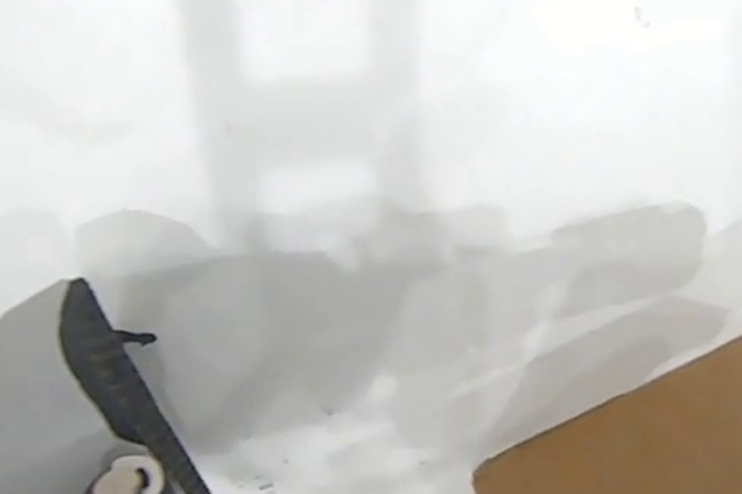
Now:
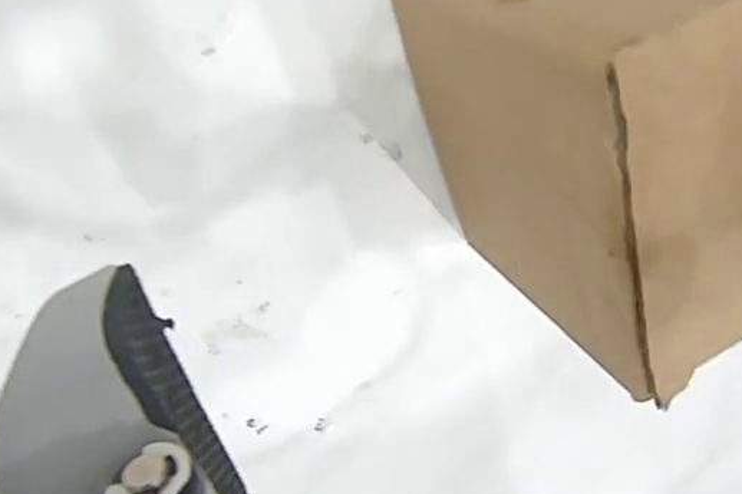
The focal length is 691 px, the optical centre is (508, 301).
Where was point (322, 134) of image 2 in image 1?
out of view
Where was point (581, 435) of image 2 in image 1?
out of view
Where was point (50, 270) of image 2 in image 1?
out of view
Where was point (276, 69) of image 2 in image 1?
out of view
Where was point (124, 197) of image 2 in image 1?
out of view
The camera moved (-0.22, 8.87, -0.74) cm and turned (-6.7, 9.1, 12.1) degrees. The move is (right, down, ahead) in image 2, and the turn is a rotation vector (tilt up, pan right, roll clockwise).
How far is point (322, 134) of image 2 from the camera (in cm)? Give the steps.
Match in image 1: out of view, so can't triangulate
Depth ≈ 16.8 cm
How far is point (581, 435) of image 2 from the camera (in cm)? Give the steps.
Match in image 1: out of view, so can't triangulate
Depth ≈ 30.0 cm
